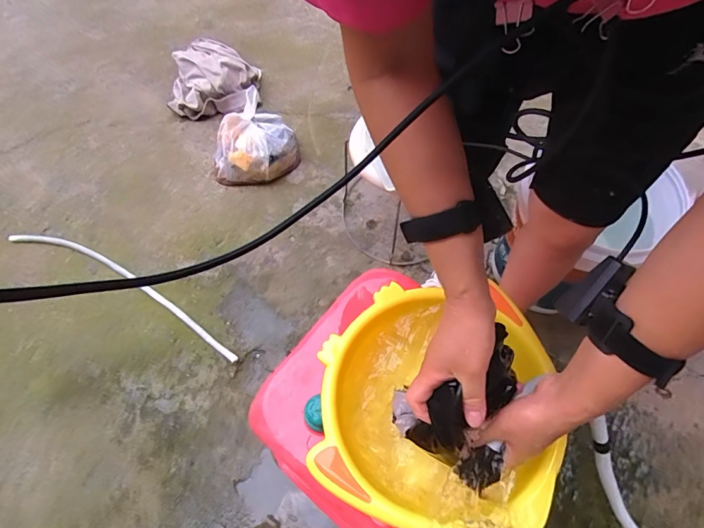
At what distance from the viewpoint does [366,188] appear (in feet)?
4.111

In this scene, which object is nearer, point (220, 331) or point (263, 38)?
point (220, 331)

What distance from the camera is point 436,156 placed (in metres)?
0.342

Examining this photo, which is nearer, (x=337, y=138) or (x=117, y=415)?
(x=117, y=415)

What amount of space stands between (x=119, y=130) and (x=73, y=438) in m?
0.958

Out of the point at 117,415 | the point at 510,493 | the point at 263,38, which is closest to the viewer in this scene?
the point at 510,493

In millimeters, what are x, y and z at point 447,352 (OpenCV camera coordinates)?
(87, 80, 379)

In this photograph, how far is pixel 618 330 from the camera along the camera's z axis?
32.5 cm

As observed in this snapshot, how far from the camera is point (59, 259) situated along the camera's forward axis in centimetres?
117.5

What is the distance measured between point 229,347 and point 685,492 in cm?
106.6

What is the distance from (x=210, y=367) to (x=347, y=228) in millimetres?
526

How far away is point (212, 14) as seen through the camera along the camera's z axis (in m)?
1.633

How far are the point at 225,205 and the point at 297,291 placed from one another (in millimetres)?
359

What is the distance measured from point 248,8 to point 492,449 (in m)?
1.798

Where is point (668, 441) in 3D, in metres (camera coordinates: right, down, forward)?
(0.704, 0.396, 0.928)

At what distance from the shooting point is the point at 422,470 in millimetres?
460

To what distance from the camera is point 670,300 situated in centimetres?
29.3

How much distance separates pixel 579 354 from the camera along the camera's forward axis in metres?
0.366

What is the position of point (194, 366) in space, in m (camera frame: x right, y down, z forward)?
(-0.394, 0.255, 1.043)

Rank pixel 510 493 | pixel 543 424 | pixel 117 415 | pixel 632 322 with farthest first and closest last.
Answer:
pixel 117 415 > pixel 510 493 > pixel 543 424 > pixel 632 322

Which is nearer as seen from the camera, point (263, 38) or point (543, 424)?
point (543, 424)

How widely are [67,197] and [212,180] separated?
45.2cm

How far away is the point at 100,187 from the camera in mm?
1303
